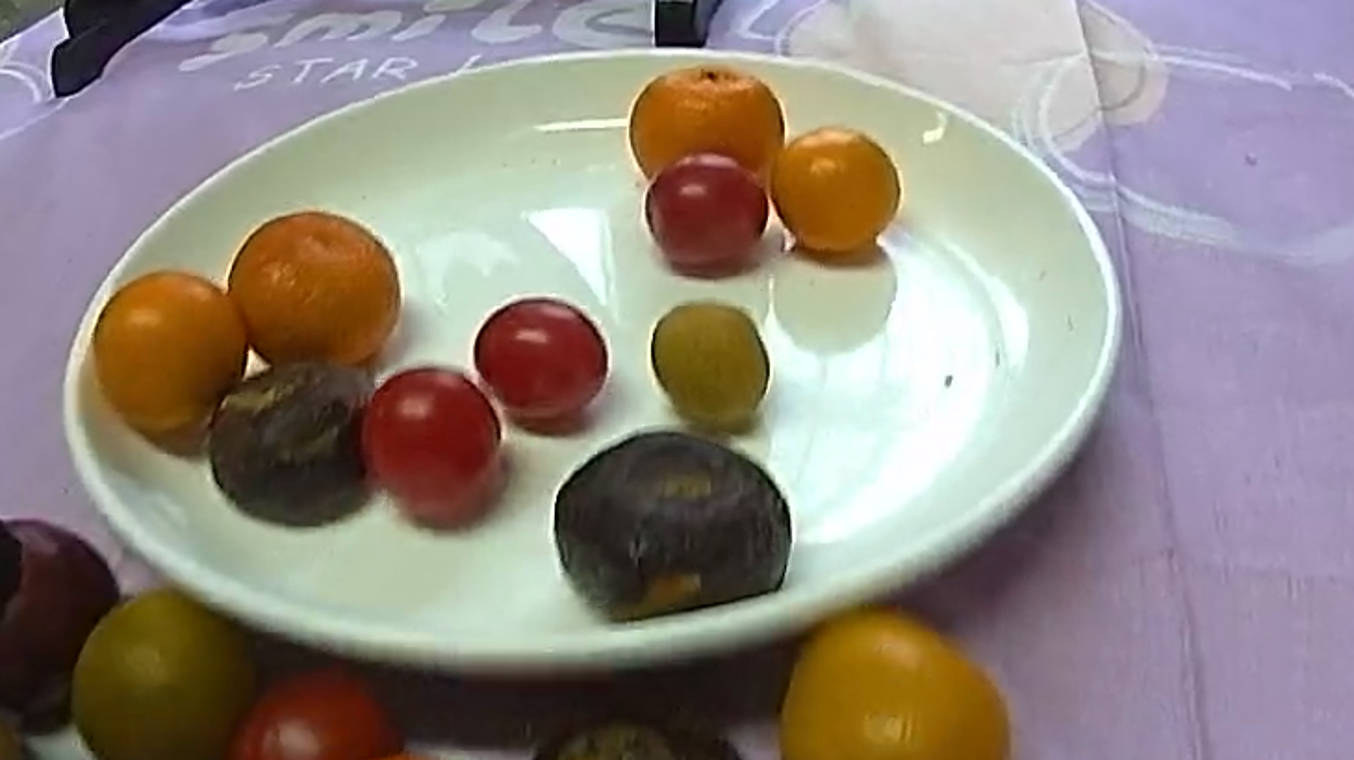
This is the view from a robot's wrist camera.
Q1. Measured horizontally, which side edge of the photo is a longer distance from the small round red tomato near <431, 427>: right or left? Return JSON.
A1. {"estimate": "right"}

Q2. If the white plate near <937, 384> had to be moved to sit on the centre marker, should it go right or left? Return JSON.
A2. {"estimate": "left"}

